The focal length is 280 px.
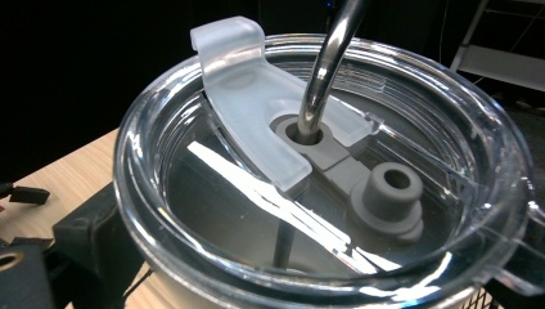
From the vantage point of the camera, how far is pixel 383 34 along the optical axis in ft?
5.003

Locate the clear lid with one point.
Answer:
(321,168)

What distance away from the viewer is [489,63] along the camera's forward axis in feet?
4.992

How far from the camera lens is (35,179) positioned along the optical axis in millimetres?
463

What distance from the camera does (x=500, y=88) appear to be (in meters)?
1.735

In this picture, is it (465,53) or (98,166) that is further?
(465,53)

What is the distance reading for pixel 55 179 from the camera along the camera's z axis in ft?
1.518

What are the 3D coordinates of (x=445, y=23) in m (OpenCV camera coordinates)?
(0.928, -0.700, 1.475)

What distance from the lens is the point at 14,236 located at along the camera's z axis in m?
0.385

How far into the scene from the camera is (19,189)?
0.400 m

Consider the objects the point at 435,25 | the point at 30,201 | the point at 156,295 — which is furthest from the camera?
the point at 435,25

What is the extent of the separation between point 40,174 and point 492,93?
227.9 centimetres

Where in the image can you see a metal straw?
(325, 63)

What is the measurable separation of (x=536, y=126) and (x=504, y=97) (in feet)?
0.832

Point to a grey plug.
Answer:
(388, 193)

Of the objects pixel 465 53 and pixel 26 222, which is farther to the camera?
pixel 465 53

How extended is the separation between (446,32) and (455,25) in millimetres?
50

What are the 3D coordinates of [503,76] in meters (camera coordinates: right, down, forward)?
(1.278, -0.433, 1.525)

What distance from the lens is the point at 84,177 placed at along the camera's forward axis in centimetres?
46.6

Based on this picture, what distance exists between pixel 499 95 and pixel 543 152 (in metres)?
0.475
